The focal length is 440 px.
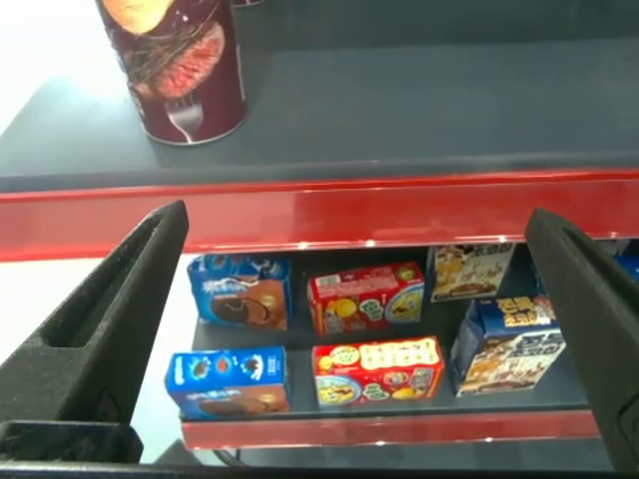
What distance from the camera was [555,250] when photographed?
0.361 feet

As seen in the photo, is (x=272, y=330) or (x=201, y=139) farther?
(x=272, y=330)

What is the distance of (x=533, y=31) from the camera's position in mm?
343

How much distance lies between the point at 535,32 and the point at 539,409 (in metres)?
0.440

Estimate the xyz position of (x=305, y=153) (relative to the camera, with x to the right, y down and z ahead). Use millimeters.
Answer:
(-8, -48, 242)

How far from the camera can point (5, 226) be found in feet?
0.791

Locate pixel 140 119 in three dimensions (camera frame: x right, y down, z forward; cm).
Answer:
(-10.5, -7.1, 25.6)

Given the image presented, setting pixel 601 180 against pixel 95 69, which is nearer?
pixel 601 180

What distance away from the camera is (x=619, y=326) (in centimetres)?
8.5

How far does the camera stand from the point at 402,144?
246mm

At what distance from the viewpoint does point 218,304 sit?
0.597 meters

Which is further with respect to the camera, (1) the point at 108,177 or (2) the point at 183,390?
(2) the point at 183,390

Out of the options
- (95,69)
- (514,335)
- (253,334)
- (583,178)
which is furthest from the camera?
(253,334)

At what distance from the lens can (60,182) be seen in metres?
0.238

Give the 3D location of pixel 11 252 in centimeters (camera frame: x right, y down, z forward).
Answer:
(-17.5, 0.7, 24.6)

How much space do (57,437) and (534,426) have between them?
0.606 meters

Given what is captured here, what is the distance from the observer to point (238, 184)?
237mm

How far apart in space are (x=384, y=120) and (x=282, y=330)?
41.6 cm

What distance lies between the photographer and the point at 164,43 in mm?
213

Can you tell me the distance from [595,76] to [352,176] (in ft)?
0.638

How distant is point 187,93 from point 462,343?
0.418 metres

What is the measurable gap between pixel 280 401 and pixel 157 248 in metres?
0.449

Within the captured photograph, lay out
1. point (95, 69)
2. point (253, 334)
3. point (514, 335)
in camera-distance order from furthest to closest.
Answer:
1. point (253, 334)
2. point (514, 335)
3. point (95, 69)
